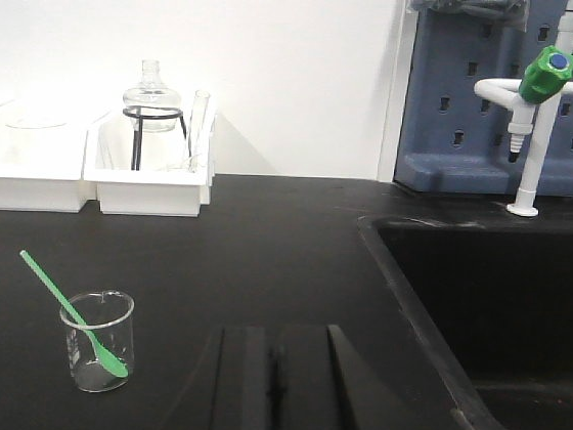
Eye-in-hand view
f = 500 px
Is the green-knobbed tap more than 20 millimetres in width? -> yep
